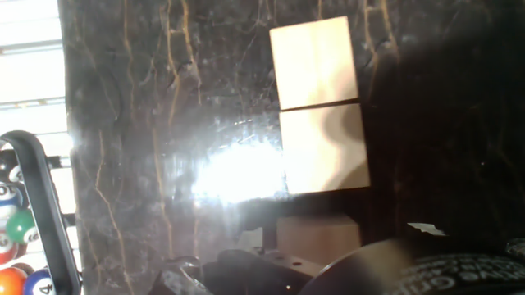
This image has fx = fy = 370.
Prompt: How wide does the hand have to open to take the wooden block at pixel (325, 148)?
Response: ~1.9 in.

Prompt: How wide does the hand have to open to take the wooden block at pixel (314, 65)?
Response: ~1.9 in.

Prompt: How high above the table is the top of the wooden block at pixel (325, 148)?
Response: ~1.9 in.

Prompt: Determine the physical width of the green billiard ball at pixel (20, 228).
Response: ~0.7 in.

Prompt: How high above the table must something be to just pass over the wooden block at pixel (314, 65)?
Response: ~1.9 in.

